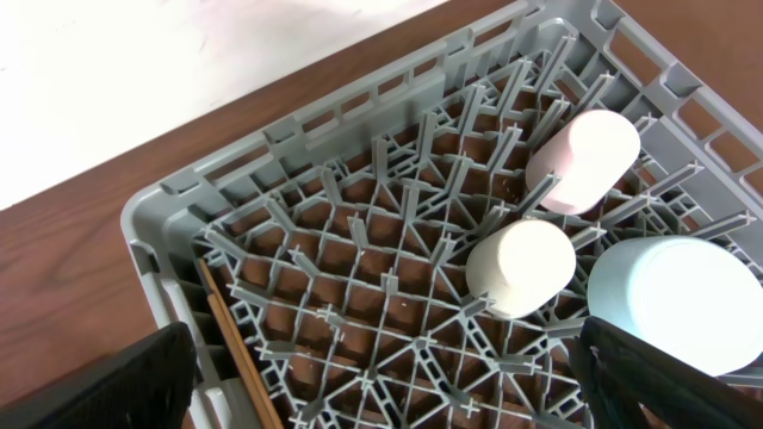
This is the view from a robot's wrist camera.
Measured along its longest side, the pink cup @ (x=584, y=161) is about 0.102 meters.
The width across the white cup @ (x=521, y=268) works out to 0.078 meters.
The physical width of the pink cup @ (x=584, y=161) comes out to 0.065 meters.
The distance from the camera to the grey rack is 0.402 meters.
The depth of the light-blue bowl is 0.273 meters.
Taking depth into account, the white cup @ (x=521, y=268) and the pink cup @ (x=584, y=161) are 0.108 meters apart.
